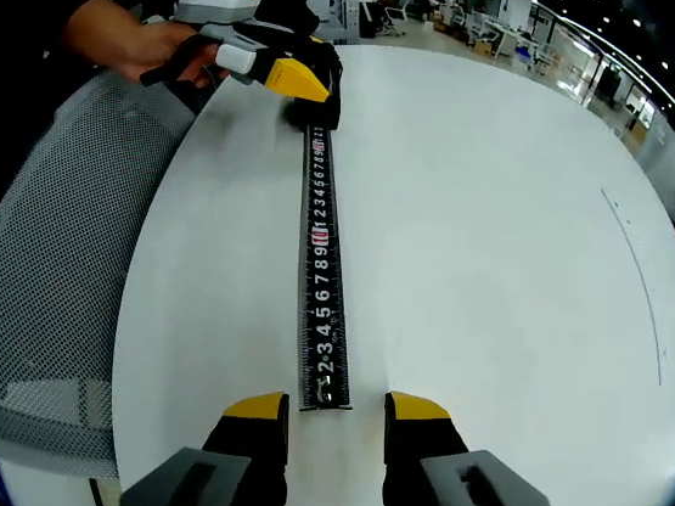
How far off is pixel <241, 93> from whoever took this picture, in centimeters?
29.0 cm

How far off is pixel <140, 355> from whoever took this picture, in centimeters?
13.4 cm

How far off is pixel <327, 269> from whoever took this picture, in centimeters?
14.3 cm

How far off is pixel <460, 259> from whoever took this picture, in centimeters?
16.0 cm

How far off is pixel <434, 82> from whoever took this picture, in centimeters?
28.7 cm

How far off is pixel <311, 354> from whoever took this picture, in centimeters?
11.7 cm

